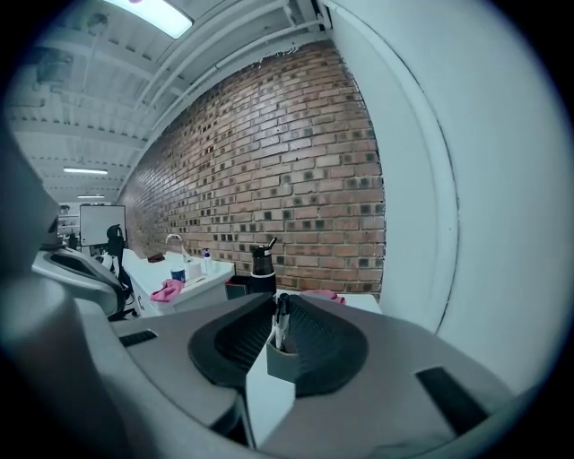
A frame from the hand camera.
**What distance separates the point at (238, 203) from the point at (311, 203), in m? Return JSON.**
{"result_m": 0.440}

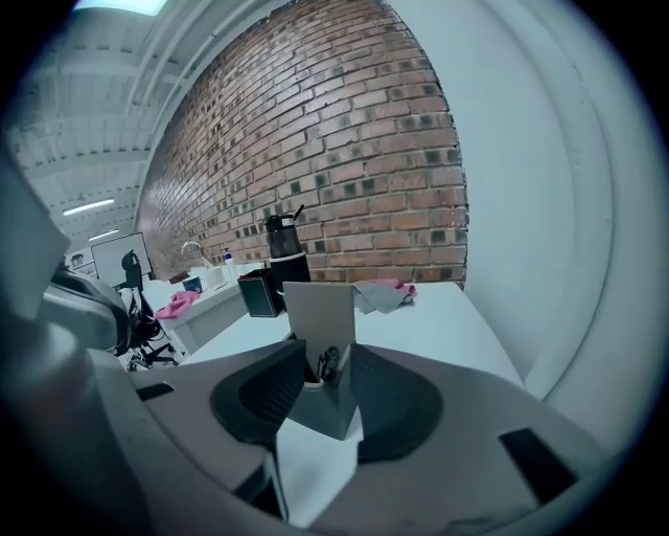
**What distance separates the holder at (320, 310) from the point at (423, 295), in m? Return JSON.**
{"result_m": 0.334}

